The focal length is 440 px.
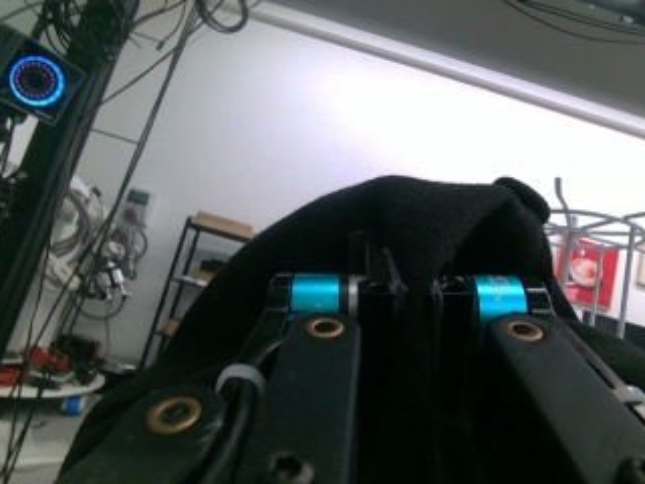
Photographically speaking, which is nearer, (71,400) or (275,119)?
(71,400)

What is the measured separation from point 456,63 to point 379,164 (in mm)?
1028

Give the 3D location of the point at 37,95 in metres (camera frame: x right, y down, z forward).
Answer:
(-0.550, -0.283, 0.884)

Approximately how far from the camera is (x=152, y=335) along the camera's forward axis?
3.04 m

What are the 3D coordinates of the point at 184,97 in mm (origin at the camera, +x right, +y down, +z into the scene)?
(-1045, -1100, 3414)

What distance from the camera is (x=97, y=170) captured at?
3.09m

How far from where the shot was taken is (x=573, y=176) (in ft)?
11.04

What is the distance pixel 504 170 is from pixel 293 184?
1672mm

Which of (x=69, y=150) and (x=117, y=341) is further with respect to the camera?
(x=117, y=341)

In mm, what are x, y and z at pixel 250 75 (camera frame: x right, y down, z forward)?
(-548, -1290, 3437)

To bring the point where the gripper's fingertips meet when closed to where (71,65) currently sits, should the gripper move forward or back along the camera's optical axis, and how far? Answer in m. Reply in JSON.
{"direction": "forward", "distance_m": 0.800}

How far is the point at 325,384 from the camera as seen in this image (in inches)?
2.45

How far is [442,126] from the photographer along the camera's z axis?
11.210 feet

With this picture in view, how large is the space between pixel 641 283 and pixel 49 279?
4048mm

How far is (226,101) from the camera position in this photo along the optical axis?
341.3 centimetres

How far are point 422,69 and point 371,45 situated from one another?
446 millimetres

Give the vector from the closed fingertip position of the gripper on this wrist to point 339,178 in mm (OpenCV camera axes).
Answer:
(119, -493, 3239)

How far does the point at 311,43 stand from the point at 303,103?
1.676 ft

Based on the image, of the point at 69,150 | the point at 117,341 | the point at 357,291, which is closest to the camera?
the point at 357,291

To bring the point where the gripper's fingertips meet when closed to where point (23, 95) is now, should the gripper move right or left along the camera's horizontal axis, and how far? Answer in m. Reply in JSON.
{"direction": "left", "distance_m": 0.583}

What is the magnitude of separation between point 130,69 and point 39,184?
8.331 ft

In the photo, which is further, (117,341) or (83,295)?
(117,341)

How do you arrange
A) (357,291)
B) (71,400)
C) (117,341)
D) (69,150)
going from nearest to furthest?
1. (357,291)
2. (69,150)
3. (71,400)
4. (117,341)

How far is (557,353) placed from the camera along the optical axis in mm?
66

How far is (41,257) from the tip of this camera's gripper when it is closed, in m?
1.21

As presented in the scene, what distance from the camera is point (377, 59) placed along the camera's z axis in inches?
136.84

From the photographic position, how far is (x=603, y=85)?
131.82 inches
